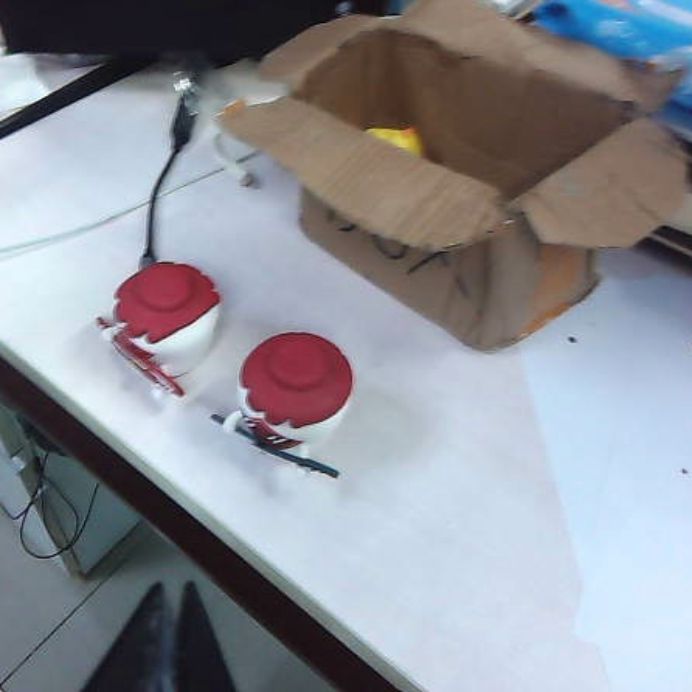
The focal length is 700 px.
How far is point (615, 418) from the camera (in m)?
0.46
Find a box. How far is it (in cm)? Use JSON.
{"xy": [393, 219], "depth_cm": 40.2}
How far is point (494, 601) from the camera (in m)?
0.38
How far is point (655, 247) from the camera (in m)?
0.56
